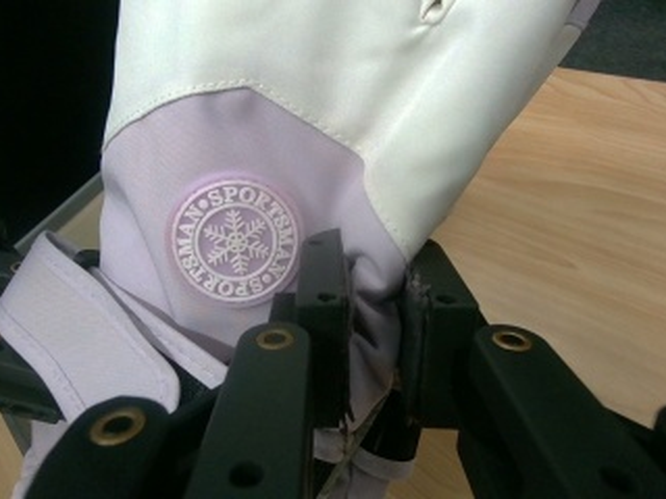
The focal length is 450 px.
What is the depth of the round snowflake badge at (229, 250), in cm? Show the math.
True size ≈ 2.8 cm
Endpoints: (207, 296), (264, 183)
Apparent size = √((264 - 207)² + (296 - 183)²) = 127 px
Distance = focal length · true size / apparent size = 450 · 2.8 / 127 = 9.9 cm
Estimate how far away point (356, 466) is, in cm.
10.4
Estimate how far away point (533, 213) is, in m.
0.316
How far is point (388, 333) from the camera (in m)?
0.094
